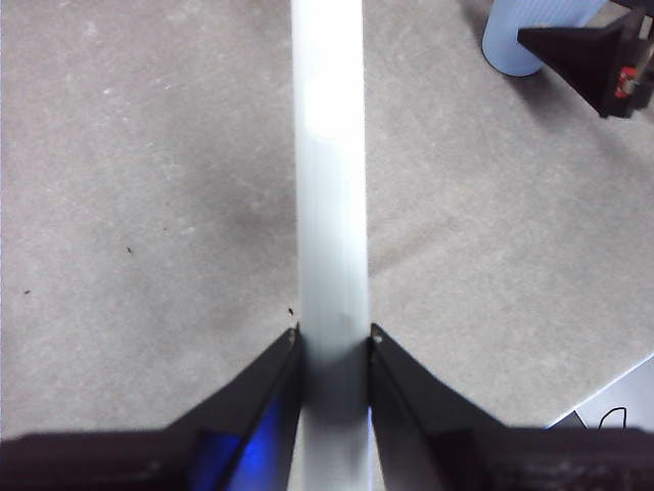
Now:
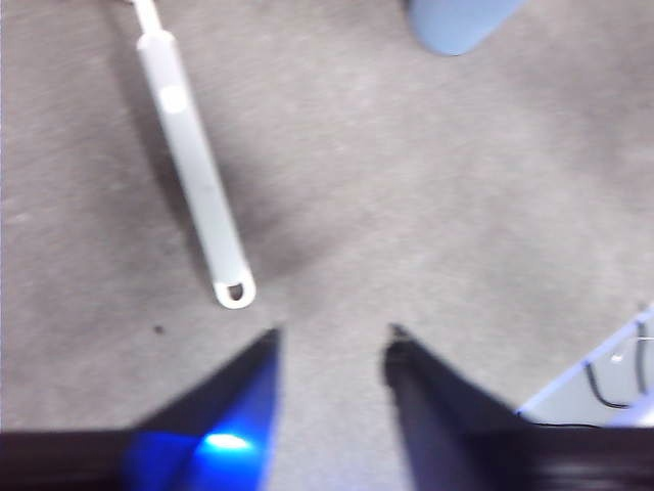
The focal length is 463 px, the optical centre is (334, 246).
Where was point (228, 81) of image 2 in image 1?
hidden
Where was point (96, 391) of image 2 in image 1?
[246, 358]
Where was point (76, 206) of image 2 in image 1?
[226, 220]
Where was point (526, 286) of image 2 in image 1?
[602, 278]
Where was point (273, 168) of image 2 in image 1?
[371, 184]
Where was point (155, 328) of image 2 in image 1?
[288, 310]
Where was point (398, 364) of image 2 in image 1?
on the gripper
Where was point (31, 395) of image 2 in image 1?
[200, 360]
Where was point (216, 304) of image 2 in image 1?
hidden
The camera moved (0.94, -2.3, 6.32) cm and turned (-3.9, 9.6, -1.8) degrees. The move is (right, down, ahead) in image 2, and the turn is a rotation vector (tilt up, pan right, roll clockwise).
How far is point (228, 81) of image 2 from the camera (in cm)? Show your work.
Same point in image 1: hidden, so can't triangulate
Depth by eye ≈ 29.8 cm
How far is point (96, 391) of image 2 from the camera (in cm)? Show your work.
Same point in image 1: (246, 358)
Lens distortion: small
Corrected for the turn = (246, 358) rotated by (3.9, -9.6, 1.8) degrees = (161, 325)
Parallax in y = 325 - 391 = -66 px
Pixels from centre = 325 - 246 = 79 px
Depth = (focal length * move down - pixels from centre * move ahead) / parallax = (463 * (-2.3) - 79 * 6.32) / (-66) = (-1064.9 - 499.28) / (-66) = -1564.18 / (-66) = 23.7 cm
